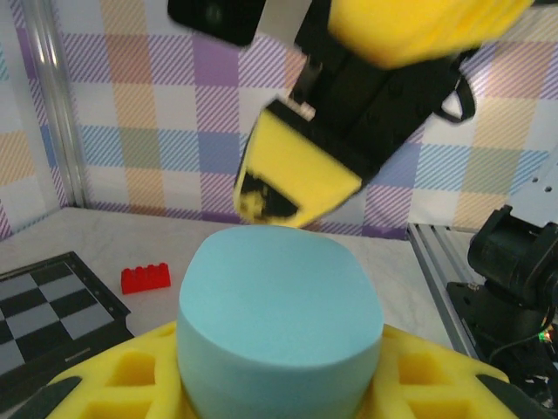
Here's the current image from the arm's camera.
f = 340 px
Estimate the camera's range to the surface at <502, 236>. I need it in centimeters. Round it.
35 cm.
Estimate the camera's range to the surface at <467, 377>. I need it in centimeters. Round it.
6 cm.
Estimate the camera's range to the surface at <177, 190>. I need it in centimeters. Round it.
76 cm.
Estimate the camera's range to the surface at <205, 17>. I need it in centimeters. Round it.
15 cm.
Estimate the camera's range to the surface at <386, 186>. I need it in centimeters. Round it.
68 cm.
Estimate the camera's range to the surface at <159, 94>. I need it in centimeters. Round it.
68 cm.
